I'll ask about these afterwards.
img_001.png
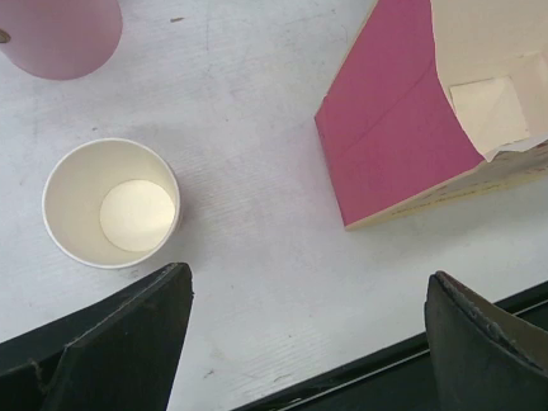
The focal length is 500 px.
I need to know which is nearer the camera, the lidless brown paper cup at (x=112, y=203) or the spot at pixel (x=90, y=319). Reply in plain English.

Checking the lidless brown paper cup at (x=112, y=203) against the spot at pixel (x=90, y=319), the one with less depth is the spot at pixel (x=90, y=319).

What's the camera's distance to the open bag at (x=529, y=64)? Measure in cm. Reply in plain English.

Looking through the camera, the open bag at (x=529, y=64) is about 45.0 centimetres away.

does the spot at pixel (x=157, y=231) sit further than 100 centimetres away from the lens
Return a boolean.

false

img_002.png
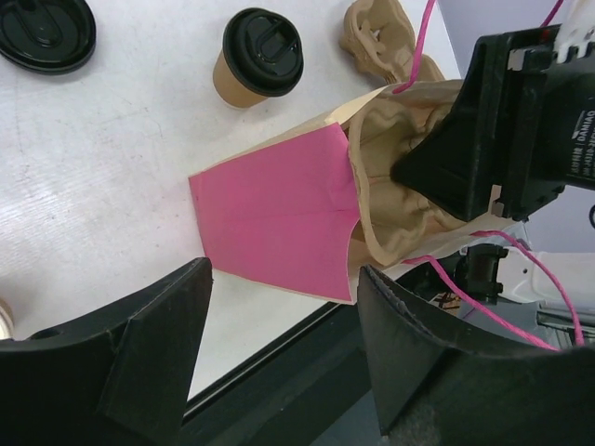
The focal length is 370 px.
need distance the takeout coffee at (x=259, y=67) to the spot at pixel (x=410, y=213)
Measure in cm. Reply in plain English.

The takeout coffee at (x=259, y=67) and the spot at pixel (x=410, y=213) sit about 20.6 centimetres from each other.

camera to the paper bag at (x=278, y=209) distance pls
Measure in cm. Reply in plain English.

The image puts the paper bag at (x=278, y=209) at a depth of 26.0 centimetres.

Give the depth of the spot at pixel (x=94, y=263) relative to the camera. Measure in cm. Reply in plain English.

By my estimate, the spot at pixel (x=94, y=263) is 37.0 centimetres from the camera.

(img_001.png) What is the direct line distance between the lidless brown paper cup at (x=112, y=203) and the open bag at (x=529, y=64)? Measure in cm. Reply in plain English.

Straight-line distance, the lidless brown paper cup at (x=112, y=203) to the open bag at (x=529, y=64): 39.5 centimetres.

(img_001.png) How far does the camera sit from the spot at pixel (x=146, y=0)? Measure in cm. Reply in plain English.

The depth of the spot at pixel (x=146, y=0) is 46.6 centimetres.

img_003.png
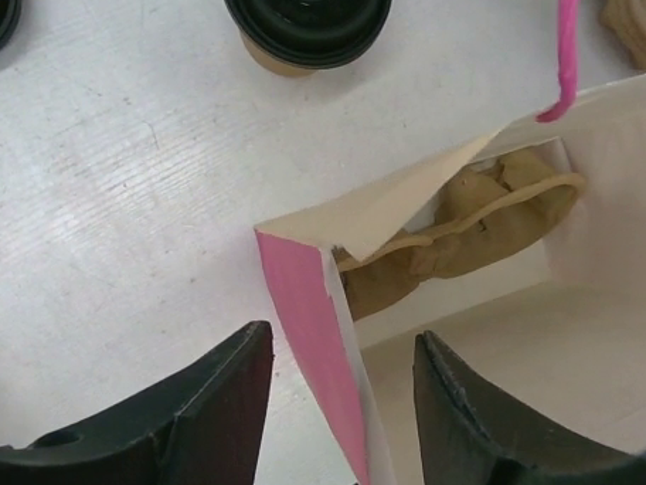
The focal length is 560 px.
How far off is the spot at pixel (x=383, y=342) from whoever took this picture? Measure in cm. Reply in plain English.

In camera coordinates, the spot at pixel (x=383, y=342) has a depth of 40.1 centimetres.

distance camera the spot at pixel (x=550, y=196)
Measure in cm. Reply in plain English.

From where the picture was taken, the spot at pixel (x=550, y=196) is about 36.7 centimetres away.

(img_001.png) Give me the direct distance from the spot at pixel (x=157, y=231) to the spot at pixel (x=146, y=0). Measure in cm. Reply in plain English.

The distance from the spot at pixel (x=157, y=231) to the spot at pixel (x=146, y=0) is 21.1 centimetres.

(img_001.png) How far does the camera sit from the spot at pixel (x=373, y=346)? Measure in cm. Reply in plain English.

From where the picture was taken, the spot at pixel (x=373, y=346) is about 44.1 centimetres away.

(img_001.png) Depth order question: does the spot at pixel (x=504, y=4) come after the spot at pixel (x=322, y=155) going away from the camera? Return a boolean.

false

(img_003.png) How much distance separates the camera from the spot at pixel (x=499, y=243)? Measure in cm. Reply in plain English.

The distance from the camera to the spot at pixel (x=499, y=243) is 40.5 centimetres.

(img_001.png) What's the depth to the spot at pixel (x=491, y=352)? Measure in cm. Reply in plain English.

The image puts the spot at pixel (x=491, y=352) at a depth of 8.5 centimetres.

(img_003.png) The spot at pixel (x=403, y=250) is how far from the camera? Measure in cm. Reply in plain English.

Looking through the camera, the spot at pixel (x=403, y=250) is about 35.7 centimetres away.

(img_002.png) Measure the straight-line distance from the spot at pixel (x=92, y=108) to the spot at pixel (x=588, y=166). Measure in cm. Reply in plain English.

The vector from the spot at pixel (x=92, y=108) to the spot at pixel (x=588, y=166) has a length of 41.5 centimetres.

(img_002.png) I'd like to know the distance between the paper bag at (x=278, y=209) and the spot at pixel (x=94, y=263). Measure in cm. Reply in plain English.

The vector from the paper bag at (x=278, y=209) to the spot at pixel (x=94, y=263) has a length of 22.8 centimetres.

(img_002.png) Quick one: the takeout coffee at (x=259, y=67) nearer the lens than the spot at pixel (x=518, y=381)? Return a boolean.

false

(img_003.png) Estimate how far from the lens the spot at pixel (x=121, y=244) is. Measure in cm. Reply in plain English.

The depth of the spot at pixel (x=121, y=244) is 37.2 centimetres.

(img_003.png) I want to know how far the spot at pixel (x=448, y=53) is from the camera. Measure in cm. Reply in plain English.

From where the picture was taken, the spot at pixel (x=448, y=53) is about 40.3 centimetres away.

